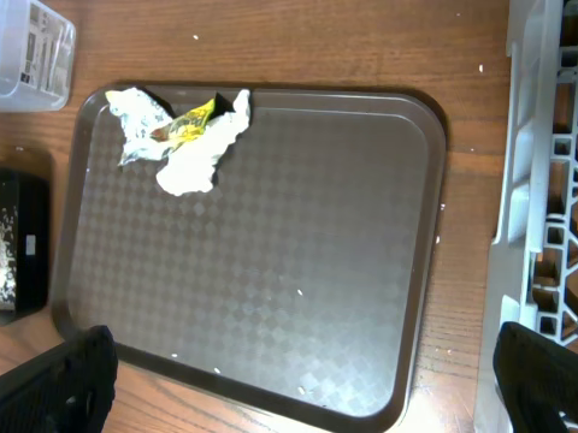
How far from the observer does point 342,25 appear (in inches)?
14.45

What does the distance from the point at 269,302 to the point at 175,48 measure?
0.970ft

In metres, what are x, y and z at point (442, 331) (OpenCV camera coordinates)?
(0.128, 0.096, 0.323)

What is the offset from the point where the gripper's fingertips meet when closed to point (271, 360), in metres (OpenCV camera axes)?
(-0.018, 0.103, 0.280)

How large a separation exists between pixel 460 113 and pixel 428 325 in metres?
0.181

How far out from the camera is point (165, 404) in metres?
0.417

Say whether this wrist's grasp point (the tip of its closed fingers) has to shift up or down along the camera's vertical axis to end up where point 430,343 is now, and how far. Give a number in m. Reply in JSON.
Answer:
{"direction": "down", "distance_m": 0.073}

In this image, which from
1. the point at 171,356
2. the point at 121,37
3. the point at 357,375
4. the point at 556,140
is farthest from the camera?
the point at 121,37

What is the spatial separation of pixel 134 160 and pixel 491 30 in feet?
1.235

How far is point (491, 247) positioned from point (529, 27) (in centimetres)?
16.1

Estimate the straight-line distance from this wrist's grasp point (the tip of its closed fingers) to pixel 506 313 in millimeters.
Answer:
208

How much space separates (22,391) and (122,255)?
1.329 feet

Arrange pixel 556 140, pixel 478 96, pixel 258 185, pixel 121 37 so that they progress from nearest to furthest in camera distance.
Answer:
1. pixel 556 140
2. pixel 478 96
3. pixel 258 185
4. pixel 121 37

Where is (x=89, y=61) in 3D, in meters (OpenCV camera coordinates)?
(-0.244, -0.189, 0.478)

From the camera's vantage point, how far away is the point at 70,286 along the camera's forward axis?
469mm

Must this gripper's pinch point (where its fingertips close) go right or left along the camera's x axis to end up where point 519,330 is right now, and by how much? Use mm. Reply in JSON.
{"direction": "right", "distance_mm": 50}

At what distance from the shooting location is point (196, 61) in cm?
42.3

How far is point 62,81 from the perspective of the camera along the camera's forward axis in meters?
0.473

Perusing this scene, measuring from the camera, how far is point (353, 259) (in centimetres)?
35.2

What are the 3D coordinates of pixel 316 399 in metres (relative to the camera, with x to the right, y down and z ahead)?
(0.025, 0.168, 0.357)

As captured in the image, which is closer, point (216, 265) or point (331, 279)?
point (331, 279)

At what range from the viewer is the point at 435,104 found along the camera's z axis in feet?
1.097

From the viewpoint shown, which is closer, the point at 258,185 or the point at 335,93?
the point at 335,93

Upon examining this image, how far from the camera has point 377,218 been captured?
34.6 centimetres

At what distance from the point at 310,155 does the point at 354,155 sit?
43mm

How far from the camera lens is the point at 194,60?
424mm

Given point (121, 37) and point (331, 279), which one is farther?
point (121, 37)
